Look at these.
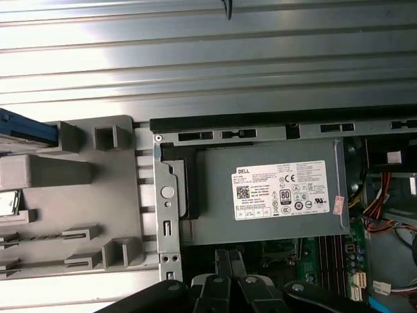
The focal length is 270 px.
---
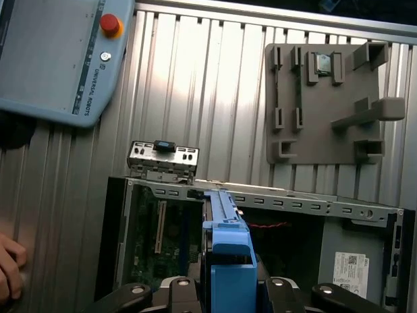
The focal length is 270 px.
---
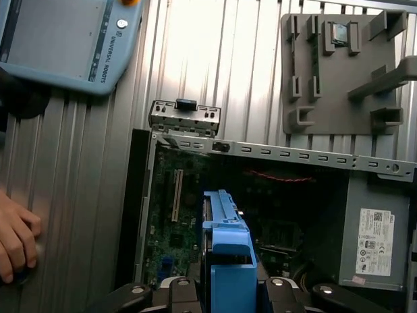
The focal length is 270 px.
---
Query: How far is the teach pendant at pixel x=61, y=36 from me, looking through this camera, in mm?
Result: Approx. 446 millimetres.
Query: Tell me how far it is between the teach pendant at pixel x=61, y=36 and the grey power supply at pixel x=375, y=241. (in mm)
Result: Approx. 555 millimetres.
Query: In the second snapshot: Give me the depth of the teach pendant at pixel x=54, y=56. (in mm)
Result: Approx. 450 millimetres.
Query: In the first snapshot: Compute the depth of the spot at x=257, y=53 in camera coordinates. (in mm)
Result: Approx. 385 millimetres.
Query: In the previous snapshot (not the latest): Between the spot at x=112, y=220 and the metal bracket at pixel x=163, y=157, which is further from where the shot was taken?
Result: The metal bracket at pixel x=163, y=157.
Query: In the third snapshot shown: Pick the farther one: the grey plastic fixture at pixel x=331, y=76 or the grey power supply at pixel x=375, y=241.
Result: The grey plastic fixture.
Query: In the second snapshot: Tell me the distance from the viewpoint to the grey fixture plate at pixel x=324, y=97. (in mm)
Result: Approx. 480 millimetres.
